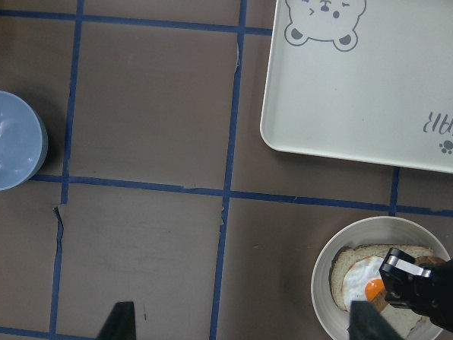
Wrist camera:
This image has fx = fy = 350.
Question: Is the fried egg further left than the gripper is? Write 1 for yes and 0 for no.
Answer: 0

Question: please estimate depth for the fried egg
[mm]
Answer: 486

